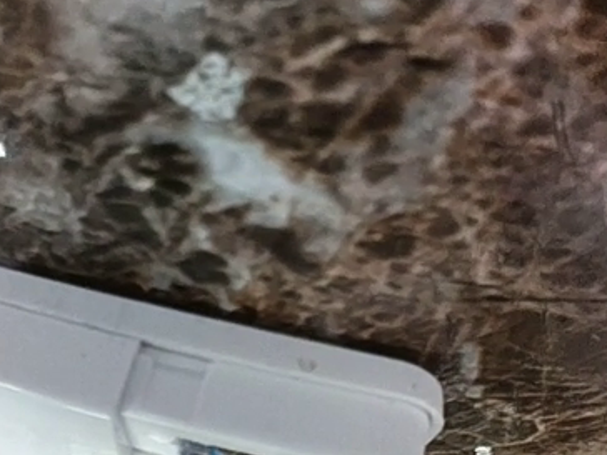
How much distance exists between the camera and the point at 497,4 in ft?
0.106

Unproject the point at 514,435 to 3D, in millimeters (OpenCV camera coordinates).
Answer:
(33, 31, 79)

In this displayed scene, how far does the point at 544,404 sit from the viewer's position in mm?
70

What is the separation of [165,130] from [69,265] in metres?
0.027

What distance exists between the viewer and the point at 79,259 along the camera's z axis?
2.41 inches

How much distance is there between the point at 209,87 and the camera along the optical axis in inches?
1.61

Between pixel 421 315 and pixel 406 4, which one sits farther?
pixel 421 315

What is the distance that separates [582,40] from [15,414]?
0.224 ft

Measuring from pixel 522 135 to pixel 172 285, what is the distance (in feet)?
0.132

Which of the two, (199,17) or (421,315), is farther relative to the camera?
(421,315)

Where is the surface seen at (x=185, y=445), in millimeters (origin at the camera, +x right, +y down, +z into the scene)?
(-13, 25, 61)

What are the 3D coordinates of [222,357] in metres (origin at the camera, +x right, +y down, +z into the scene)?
(-0.009, 0.014, 0.060)

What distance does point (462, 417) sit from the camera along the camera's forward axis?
0.076 m

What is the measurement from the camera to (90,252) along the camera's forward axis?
60 mm

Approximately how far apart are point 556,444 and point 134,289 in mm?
67

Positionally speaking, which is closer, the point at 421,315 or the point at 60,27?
the point at 60,27

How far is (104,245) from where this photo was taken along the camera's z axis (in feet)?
0.191

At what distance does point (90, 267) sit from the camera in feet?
0.202

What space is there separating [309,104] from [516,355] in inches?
1.55

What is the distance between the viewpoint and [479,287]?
53 mm

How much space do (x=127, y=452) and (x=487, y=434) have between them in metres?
0.052
